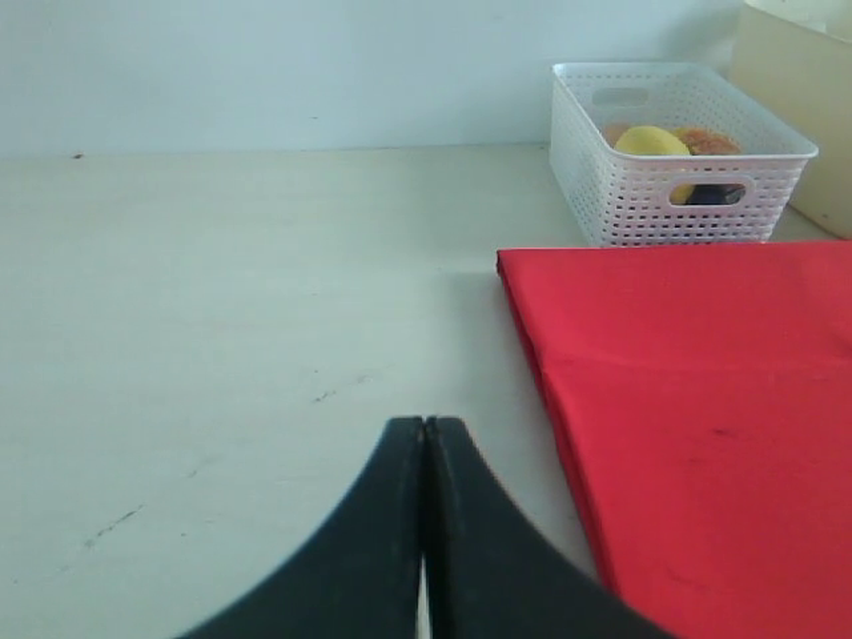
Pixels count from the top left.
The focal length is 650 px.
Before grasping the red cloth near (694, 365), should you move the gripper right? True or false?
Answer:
true
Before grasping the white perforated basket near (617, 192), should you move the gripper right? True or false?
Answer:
true
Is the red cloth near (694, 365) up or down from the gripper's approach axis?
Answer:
down
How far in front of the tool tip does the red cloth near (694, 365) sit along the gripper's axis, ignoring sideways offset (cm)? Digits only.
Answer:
23.9
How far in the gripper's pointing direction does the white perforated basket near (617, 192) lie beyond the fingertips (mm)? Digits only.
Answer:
356
